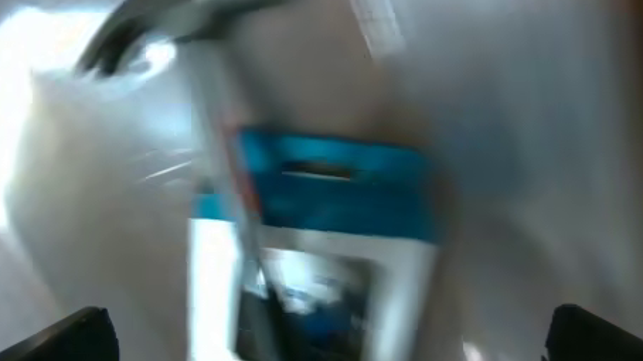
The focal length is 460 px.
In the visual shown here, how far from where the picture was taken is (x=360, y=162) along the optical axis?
153mm

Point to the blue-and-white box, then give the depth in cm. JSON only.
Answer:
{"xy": [315, 275], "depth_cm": 14.5}

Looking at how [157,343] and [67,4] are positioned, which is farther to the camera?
[157,343]

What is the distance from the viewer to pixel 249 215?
145 mm

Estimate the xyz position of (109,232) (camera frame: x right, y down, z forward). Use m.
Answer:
(-0.079, 0.020, 0.173)

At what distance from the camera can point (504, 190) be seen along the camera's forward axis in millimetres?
170

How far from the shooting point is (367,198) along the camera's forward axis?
14.9 cm

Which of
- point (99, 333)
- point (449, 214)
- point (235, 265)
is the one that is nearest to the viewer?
point (99, 333)

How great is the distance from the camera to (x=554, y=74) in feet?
0.52

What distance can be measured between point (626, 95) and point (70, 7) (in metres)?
0.19

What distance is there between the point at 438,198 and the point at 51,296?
0.15 m

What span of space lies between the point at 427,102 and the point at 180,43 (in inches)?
3.39

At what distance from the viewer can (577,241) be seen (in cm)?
17.7

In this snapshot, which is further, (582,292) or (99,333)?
(582,292)

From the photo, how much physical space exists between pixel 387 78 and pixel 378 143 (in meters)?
0.02

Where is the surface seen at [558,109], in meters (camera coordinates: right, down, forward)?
(0.084, -0.025, 0.162)

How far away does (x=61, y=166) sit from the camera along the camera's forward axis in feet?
0.54

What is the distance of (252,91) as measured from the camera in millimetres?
158
